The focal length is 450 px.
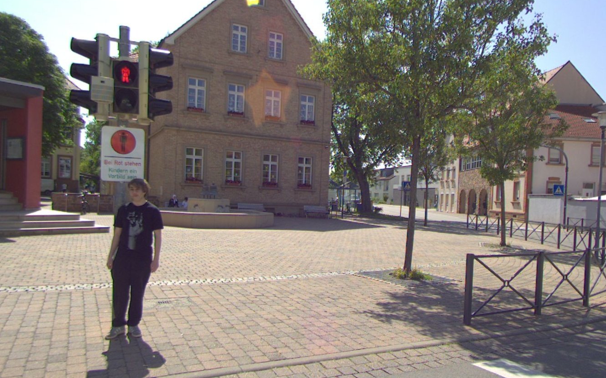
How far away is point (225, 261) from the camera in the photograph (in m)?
9.82

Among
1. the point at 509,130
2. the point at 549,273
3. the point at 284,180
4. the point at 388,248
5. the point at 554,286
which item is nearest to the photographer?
the point at 554,286

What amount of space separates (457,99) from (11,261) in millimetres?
8834

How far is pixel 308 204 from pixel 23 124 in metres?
19.0

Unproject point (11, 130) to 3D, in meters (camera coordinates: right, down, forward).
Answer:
(-9.55, -1.83, 14.93)

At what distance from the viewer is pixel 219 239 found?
1375 cm

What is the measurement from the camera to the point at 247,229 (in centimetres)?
1693

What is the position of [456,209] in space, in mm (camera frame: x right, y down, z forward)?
(19355, 2485, 56396)

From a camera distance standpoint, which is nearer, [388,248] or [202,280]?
[202,280]

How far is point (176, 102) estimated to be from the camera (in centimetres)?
2701

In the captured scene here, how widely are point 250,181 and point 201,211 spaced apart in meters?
10.7

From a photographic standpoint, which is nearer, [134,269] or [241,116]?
[134,269]

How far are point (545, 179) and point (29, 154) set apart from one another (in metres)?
37.9

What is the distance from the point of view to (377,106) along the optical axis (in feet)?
30.8

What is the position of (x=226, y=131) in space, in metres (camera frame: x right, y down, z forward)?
(-4.77, -3.46, 28.25)

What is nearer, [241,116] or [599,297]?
[599,297]

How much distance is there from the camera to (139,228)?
483 centimetres

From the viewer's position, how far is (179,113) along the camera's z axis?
27.1 meters

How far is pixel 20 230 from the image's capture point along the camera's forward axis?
1222cm

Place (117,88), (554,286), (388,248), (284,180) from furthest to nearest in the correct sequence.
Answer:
(284,180), (388,248), (554,286), (117,88)

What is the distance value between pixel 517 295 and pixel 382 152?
101 ft

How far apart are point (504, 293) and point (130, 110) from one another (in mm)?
6726

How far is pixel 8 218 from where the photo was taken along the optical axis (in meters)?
12.5
